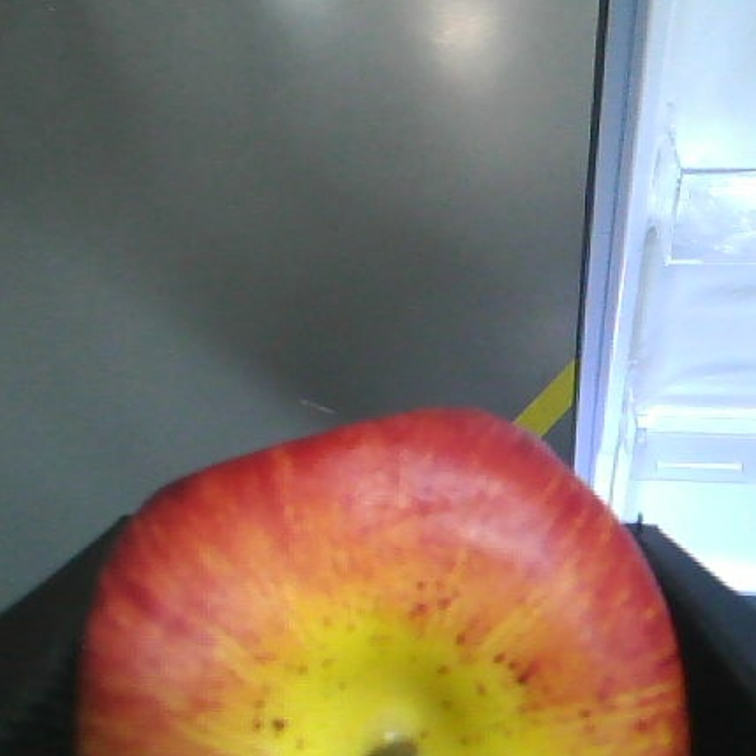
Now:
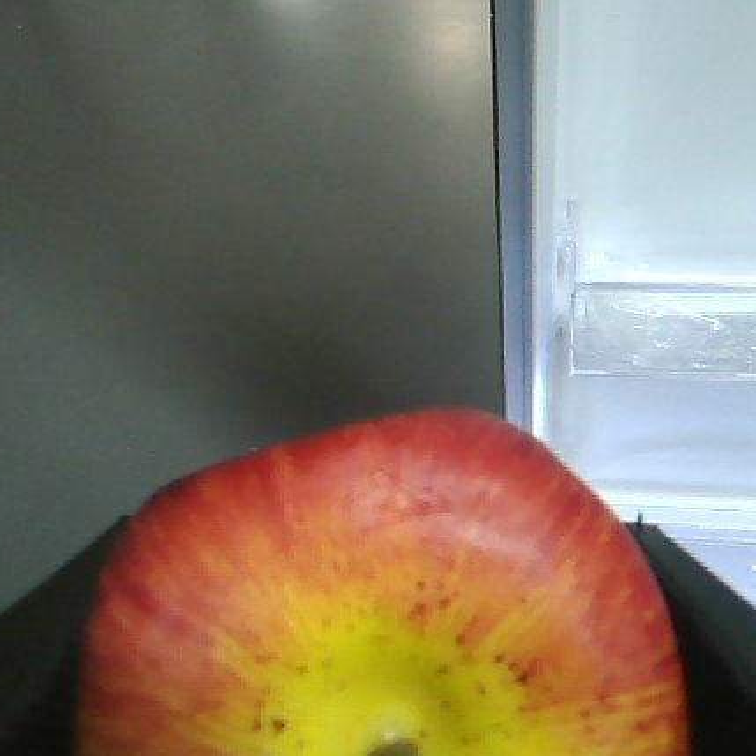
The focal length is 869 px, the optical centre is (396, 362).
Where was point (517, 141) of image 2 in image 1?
[626, 46]
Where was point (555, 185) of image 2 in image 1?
[661, 85]
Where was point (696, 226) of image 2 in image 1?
out of view
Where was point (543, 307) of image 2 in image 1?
[637, 208]
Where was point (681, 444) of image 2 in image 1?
[748, 352]
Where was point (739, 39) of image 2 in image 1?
out of view
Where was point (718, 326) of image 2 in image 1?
out of view
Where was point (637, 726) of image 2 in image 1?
moved
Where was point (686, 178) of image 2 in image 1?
out of view
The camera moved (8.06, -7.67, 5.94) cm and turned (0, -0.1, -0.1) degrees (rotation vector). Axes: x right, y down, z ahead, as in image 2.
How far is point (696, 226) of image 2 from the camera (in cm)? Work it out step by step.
Match in image 1: out of view, so can't triangulate
Estimated depth ≈ 56.0 cm
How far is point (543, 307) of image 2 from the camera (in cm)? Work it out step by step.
Match in image 1: (637, 208)
Lens distortion: small
Corrected for the turn = (637, 208) rotated by (0, 0.1, 0.1) degrees = (639, 208)
Shift in y = 208 - 307 = -99 px
Pixels from centre = 208 - 362 = -154 px
Depth = (focal length * move down - pixels from centre * move ahead) / shift = (869 * (-7.67) - (-154) * 5.94) / (-99) = (-6665.23 - (-914.76)) / (-99) = -5750.47 / (-99) = 58.1 cm
